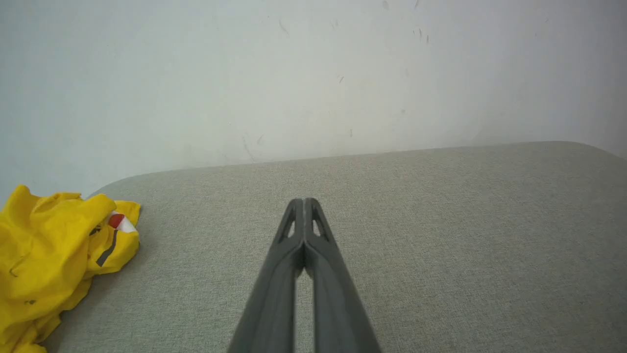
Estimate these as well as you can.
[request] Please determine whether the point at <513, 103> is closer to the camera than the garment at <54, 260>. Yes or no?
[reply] No
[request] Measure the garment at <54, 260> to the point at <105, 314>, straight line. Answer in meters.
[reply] ~0.069 m
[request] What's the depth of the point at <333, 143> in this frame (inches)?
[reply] Estimated at 24.2 in.
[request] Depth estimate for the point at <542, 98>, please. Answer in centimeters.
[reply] I'd estimate 58.7 cm.
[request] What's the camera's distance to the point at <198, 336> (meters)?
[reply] Estimated at 0.205 m.
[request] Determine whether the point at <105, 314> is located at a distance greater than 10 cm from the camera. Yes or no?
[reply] Yes
